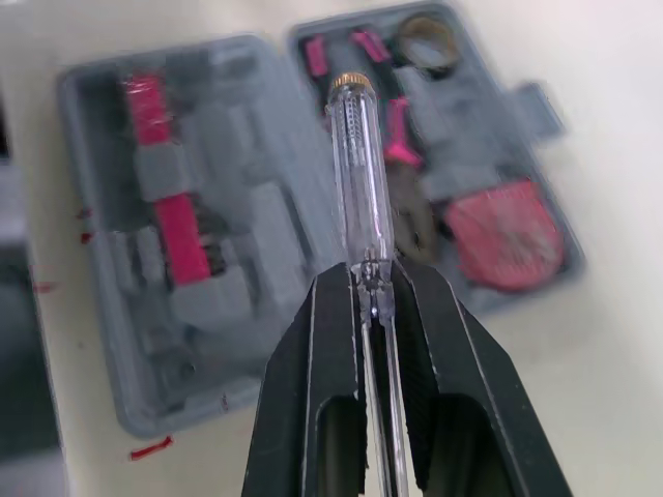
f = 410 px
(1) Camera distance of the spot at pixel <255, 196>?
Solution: 0.21 meters
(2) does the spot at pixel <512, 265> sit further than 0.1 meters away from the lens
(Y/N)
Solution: Y
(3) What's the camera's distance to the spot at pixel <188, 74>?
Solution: 0.23 meters
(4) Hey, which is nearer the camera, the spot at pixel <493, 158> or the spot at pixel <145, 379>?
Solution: The spot at pixel <145, 379>
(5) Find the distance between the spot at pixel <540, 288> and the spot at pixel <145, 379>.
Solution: 0.20 meters
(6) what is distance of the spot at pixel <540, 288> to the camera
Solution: 0.21 meters
